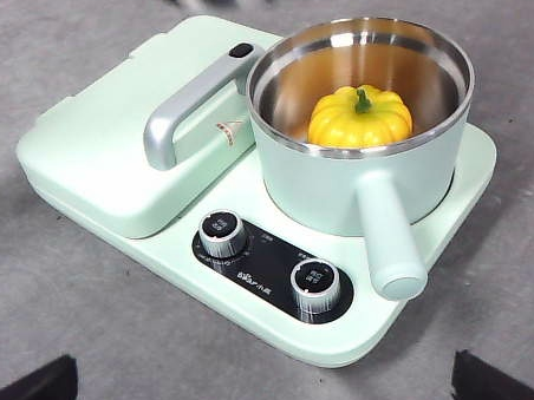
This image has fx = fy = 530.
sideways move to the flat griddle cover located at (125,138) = 0.12 metres left
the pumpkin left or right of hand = right
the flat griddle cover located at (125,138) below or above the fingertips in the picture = above
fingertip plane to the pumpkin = 0.30 metres
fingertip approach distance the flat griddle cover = 0.34 metres
